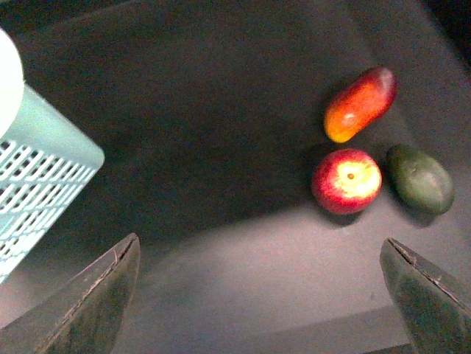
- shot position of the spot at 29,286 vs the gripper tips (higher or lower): Lower.
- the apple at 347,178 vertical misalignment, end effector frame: 0.095m down.
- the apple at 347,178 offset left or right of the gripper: 0.119m to the right.
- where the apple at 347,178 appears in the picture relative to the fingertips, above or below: Above.
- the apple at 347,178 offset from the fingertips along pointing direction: 0.214m.
